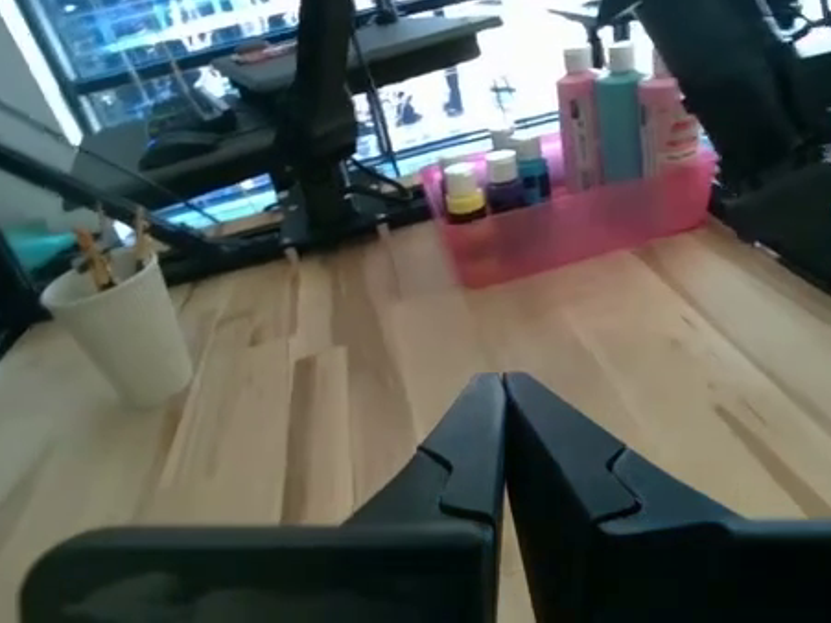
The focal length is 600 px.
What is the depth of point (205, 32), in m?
3.198
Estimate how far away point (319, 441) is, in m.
0.405
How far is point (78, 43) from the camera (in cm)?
312.6
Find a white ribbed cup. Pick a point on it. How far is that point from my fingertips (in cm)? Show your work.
Where the fingertips would meet: pixel (513, 393), depth ≈ 10.9 cm
White ribbed cup: pixel (120, 321), depth ≈ 43.6 cm
Forward = object depth - fingertip depth = 43.6 - 10.9 = 32.7 cm
Right of the fingertips ≈ -25.6 cm
Down from the fingertips ≈ 0.3 cm
Total distance = √(forward² + right² + down²) = √(32.7² + (-25.6)² + 0.3²) = 41.5 cm
